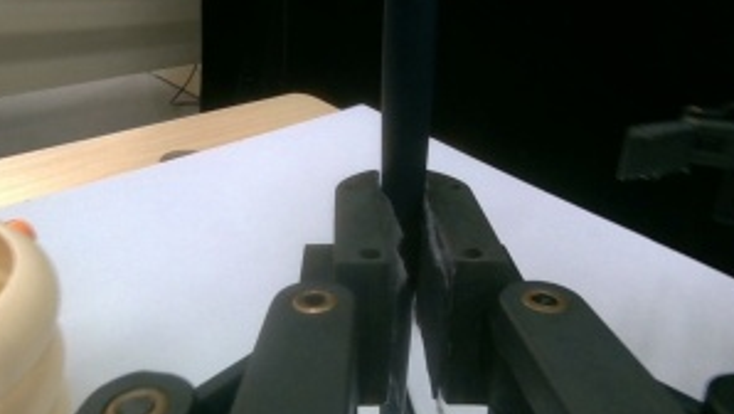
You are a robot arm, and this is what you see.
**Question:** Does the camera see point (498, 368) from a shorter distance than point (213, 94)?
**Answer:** Yes.

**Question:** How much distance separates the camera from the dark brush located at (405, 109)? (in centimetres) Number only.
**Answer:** 8.9

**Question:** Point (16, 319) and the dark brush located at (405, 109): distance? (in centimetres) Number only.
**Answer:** 16.0

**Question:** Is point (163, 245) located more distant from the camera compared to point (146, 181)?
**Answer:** No.

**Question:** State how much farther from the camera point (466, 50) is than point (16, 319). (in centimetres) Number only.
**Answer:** 100.9

